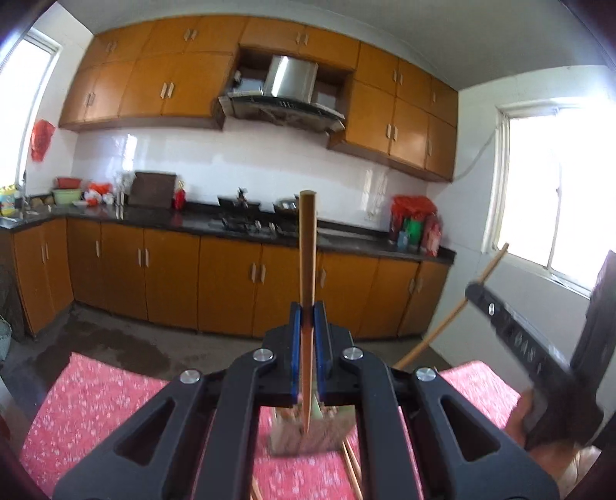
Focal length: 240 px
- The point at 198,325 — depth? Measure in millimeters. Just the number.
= 1422
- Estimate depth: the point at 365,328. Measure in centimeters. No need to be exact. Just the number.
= 171
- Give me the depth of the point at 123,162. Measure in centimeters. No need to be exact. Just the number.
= 150
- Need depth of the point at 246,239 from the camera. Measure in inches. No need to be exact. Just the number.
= 53
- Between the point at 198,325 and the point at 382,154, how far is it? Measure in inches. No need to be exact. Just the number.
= 72
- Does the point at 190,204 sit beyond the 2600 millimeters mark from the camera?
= No
